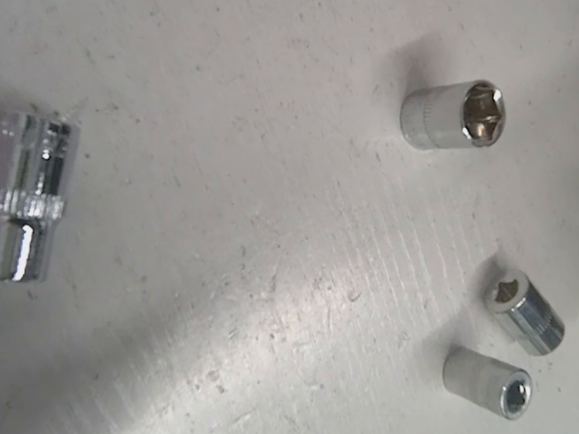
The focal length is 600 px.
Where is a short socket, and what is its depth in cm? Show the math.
Location: (454, 116)
Opposite edges: (400, 117), (504, 113)
Apparent size = √((504 − 400)² + (117 − 113)²) = 104 px
Actual size ≈ 2.7 cm
Depth = focal length × actual size ÷ apparent size = 600 × 2.7 ÷ 104 = 15.6 cm
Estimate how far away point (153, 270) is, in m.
0.134
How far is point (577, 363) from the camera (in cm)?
21.6
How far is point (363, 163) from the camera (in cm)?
16.3
